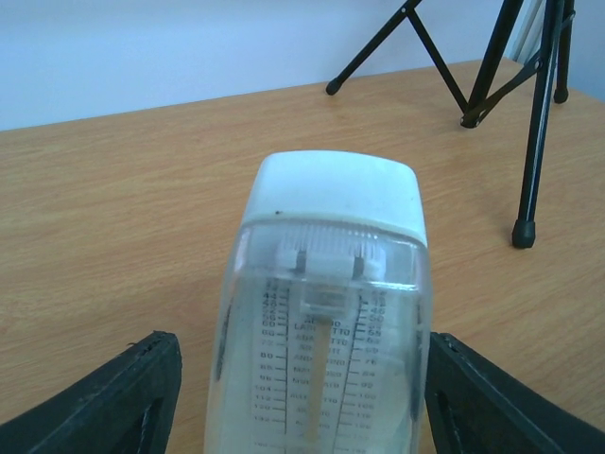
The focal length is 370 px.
Q1. Suppose the white metronome at [319, 358] is centered in the frame; which way should the camera turn to center the tripod at [549, 49] instead, right or left?
A1. right

Q2. If the camera image is displayed rotated a half-turn, which side, left or right, would the tripod at [549, 49] be on relative to the white metronome at [319, 358]?
A2. left

Q3. In OpenGL-style texture coordinates with v = 0 at the bottom of the image, which has the greater v, the tripod at [549, 49] or the white metronome at [319, 358]?
A3. the tripod

Q4. If depth is the z coordinate along the optical axis, pointing away from the lens, is the depth of the tripod at [549, 49] lower than that of the white metronome at [319, 358]?
A4. no

